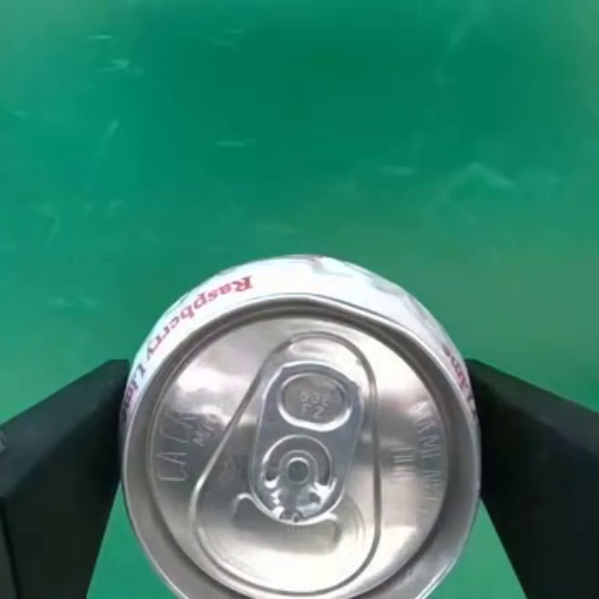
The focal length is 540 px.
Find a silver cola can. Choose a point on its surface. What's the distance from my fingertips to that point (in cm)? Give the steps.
Where the fingertips would meet: at (306, 389), depth: about 10.9 cm
Silver cola can: at (301, 426), depth: about 8.8 cm
Ahead = object depth - fingertip depth = 8.8 - 10.9 = -2.1 cm
Right of the fingertips: about -0.3 cm
Down from the fingertips: about 0.3 cm
Total distance = sqrt(ahead^2 + right^2 + down^2) = sqrt((-2.1)^2 + (-0.3)^2 + 0.3^2) = 2.1 cm
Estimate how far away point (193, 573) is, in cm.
9.1
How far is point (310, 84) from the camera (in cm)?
27.0
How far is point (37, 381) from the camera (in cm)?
26.7
